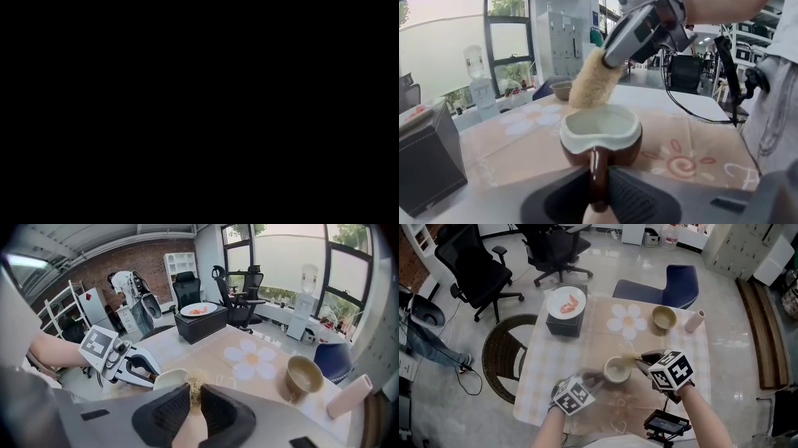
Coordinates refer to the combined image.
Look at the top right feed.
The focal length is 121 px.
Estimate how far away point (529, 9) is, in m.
1.99
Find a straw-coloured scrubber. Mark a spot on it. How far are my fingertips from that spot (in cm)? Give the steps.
Where the fingertips would meet: pixel (606, 161), depth ≈ 11.0 cm
Straw-coloured scrubber: pixel (593, 81), depth ≈ 16.4 cm
Ahead = object depth - fingertip depth = 16.4 - 11.0 = 5.4 cm
Right of the fingertips ≈ -1.5 cm
Down from the fingertips ≈ -8.7 cm
Distance = √(ahead² + right² + down²) = √(5.4² + (-1.5)² + (-8.7)²) = 10.3 cm
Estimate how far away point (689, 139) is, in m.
0.18
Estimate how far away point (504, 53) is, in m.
1.88
